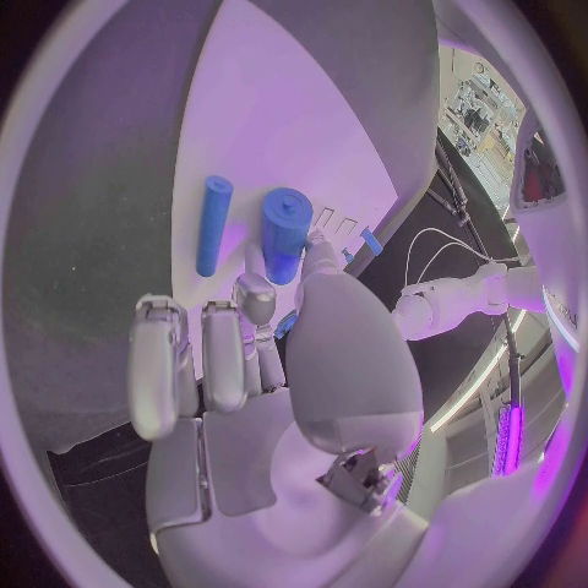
**How far away does the point at (232,263) sit from the point where this was shot?
[A] 18.9 centimeters
[B] 9.2 centimeters
[C] 13.2 centimeters**
[C]

**How far away does the thin blue rod at (213,224) sit from the point where this was shot?
[A] 15.7 centimeters
[B] 7.7 centimeters**
[B]

**How far away does the point at (183,249) sit from the point where this was shot?
[A] 5.4 centimeters
[B] 9.0 centimeters
[C] 15.0 centimeters
[D] 24.9 centimeters**
[B]

**How far away does the point at (433,232) sit from the point where this was shot?
[A] 103.2 centimeters
[B] 52.0 centimeters**
[B]

**How far away does the point at (366,191) sit from the point where this was shot?
[A] 18.7 centimeters
[B] 40.7 centimeters**
[A]

**How far away does the point at (168,217) sit from the point where this was shot?
[A] 1.9 centimeters
[B] 7.4 centimeters
[C] 3.7 centimeters**
[B]

